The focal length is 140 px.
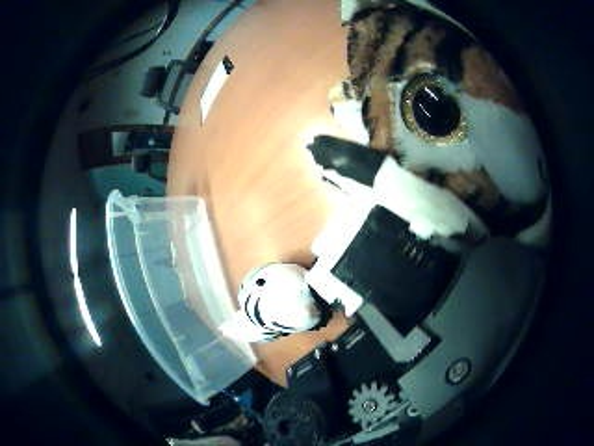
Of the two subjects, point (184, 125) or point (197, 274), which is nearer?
point (197, 274)

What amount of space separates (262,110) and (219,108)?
0.145 m

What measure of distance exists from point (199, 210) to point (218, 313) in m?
0.188

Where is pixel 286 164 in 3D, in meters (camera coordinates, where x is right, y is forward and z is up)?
(-0.007, 0.109, 0.045)

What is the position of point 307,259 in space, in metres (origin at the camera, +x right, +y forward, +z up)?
(0.010, 0.108, -0.031)

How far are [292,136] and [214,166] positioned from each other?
167 millimetres

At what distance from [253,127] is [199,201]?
0.591 feet

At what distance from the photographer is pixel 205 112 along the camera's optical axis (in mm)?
241

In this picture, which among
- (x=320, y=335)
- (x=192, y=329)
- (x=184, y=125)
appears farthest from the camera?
(x=184, y=125)

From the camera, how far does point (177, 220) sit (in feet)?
0.625

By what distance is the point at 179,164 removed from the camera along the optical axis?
18.63 inches

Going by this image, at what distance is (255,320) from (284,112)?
16.2 centimetres

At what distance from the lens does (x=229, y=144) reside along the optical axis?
0.546 feet

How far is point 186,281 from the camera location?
0.186 m

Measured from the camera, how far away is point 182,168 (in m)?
0.405

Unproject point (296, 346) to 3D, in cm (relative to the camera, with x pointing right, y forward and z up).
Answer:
(0.1, 13.3, -15.7)

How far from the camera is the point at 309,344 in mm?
119

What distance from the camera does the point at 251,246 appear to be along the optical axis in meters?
0.155

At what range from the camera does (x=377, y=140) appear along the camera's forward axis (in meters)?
0.061

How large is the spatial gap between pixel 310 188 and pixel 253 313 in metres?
0.091

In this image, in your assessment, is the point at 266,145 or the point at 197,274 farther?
the point at 197,274

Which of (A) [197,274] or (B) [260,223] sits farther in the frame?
(A) [197,274]

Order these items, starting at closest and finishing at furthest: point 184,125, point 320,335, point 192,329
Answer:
point 320,335 → point 192,329 → point 184,125
